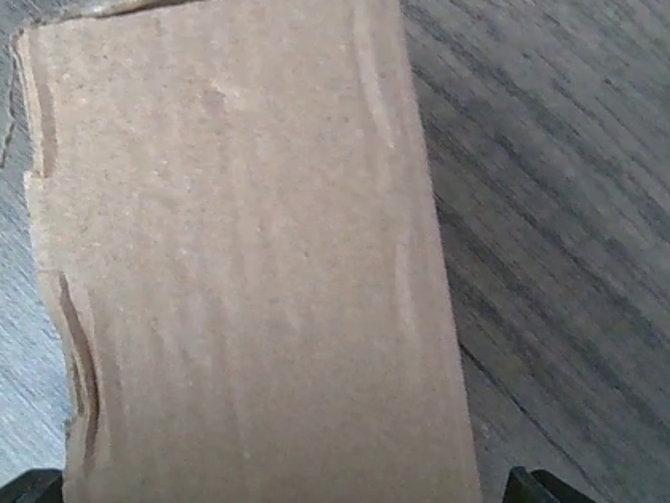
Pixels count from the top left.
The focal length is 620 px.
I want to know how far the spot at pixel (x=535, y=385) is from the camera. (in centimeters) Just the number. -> 16.9
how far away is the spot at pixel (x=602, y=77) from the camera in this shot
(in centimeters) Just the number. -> 17.4
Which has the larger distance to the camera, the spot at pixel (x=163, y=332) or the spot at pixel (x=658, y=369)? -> spot at pixel (x=658, y=369)
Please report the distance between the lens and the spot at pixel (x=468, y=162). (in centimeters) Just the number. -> 17.2
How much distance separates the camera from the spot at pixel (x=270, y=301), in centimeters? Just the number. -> 7.7
